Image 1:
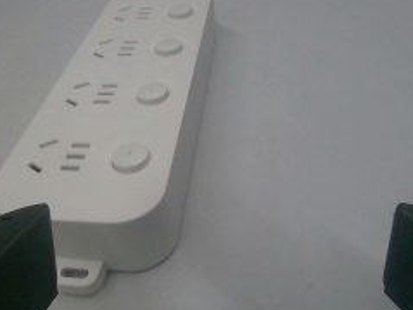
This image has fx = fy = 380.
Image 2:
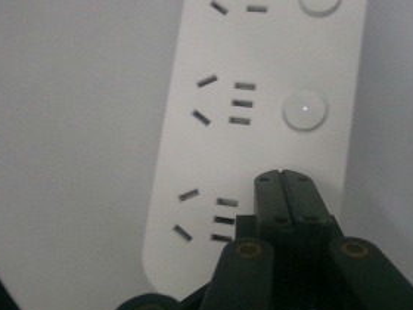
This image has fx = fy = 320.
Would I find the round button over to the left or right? right
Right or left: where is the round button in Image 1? left
